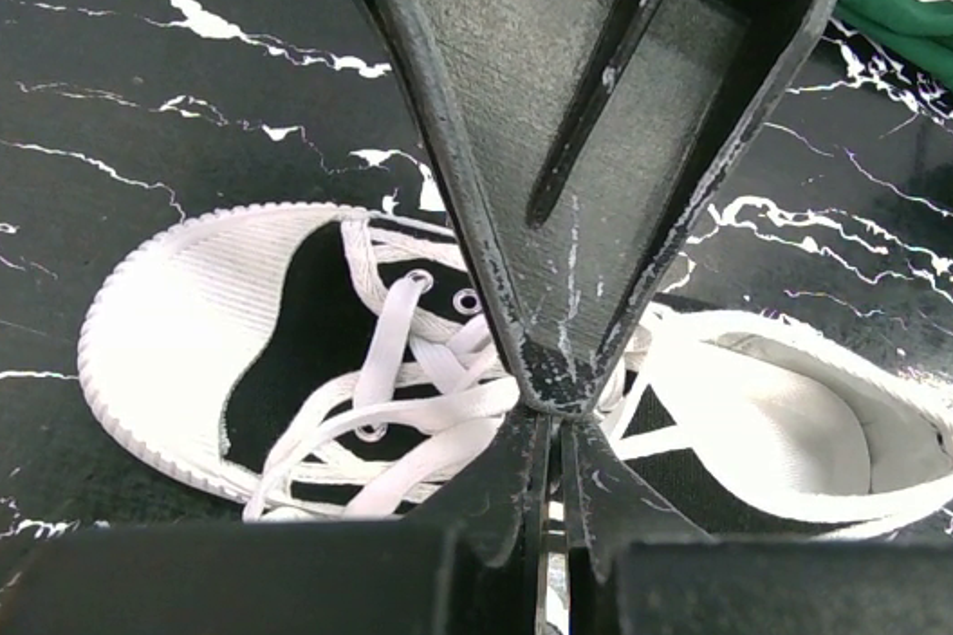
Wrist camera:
If the hand keeps moving straight where it points, how far until the fingertips are level with the shoe located at x=293, y=359?
Approximately 1.3 inches.

does the gripper need to shift right to line up with the shoe located at x=293, y=359
No.

